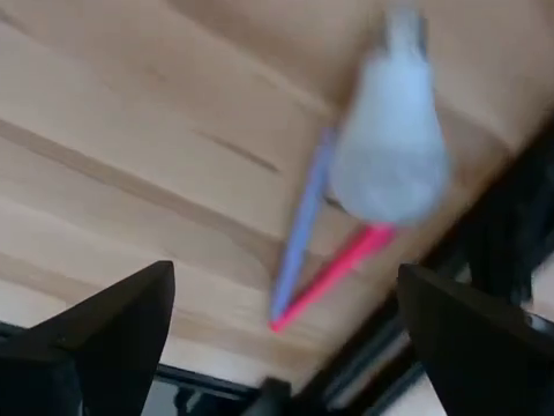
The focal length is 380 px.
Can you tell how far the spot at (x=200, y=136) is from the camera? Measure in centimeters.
18.8
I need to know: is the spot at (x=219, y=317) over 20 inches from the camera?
no
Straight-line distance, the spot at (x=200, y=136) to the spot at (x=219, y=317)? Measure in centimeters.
12.7
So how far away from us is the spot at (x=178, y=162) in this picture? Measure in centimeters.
19.3
